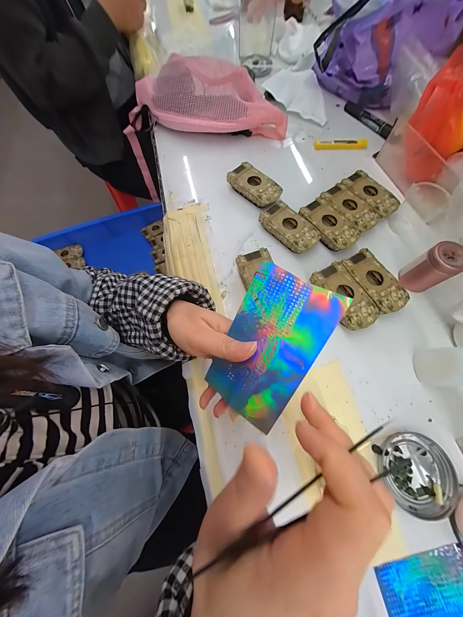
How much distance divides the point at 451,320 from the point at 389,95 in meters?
0.483

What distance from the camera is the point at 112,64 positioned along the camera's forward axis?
598mm

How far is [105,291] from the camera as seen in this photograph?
293 mm

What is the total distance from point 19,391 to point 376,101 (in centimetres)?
75.7

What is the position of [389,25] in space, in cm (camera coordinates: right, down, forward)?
(27.4, -49.3, 36.4)

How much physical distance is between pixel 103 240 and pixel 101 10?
516 mm

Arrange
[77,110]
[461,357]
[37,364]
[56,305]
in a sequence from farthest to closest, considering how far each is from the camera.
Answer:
[77,110], [461,357], [56,305], [37,364]

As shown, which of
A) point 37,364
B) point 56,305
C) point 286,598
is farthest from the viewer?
point 56,305

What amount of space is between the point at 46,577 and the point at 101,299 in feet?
0.806

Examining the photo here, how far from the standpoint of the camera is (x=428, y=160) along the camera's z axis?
343mm

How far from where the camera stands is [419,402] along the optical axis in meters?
0.264

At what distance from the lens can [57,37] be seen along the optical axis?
0.479 metres

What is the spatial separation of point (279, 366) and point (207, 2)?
1088mm

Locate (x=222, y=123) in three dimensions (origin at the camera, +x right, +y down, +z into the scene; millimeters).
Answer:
(-17, -356, 402)

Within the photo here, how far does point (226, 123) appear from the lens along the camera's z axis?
0.403 m

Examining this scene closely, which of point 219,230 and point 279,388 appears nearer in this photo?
point 279,388

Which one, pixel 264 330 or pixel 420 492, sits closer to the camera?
pixel 264 330

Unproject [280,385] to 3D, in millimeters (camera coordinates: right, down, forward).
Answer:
(39, 61, 166)

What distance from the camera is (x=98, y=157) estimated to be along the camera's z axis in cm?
67.3

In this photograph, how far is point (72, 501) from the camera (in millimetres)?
177

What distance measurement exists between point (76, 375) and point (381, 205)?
0.480 m

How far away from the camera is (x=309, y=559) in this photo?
0.082 meters

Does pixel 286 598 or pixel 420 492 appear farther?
pixel 420 492
